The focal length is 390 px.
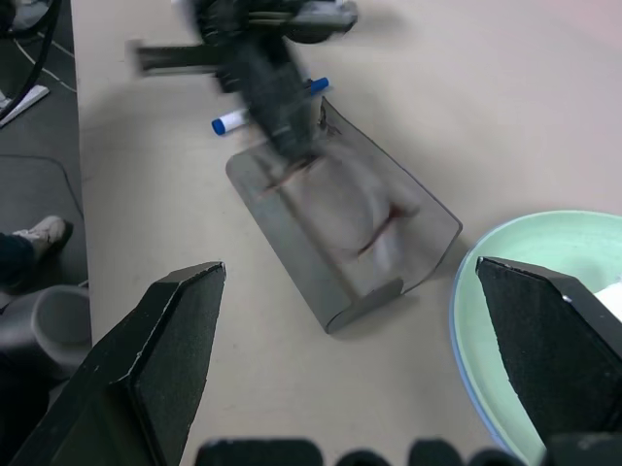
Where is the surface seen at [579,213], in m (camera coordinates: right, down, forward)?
(0.194, -0.015, 0.269)

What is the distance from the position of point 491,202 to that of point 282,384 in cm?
21.3

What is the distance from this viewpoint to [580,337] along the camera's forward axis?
0.065 metres

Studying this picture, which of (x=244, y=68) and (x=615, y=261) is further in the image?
(x=615, y=261)

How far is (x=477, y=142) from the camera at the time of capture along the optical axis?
1.128 ft

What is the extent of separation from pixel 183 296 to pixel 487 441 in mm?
200

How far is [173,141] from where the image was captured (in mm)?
354

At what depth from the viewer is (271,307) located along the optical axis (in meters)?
0.248

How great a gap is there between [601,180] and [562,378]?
326 mm

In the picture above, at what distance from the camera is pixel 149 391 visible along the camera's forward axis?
6.1 centimetres

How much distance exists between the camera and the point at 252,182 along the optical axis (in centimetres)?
28.9

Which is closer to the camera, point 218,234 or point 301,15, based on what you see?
point 301,15

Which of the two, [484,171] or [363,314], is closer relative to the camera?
[363,314]

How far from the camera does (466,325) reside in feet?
0.745

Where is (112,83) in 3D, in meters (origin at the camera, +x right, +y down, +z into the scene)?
(-0.211, -0.164, 0.411)

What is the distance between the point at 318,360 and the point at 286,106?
151 mm

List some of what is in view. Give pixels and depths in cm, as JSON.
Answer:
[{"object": "open grey case", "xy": [340, 238], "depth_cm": 25.9}]

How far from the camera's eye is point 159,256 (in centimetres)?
27.8
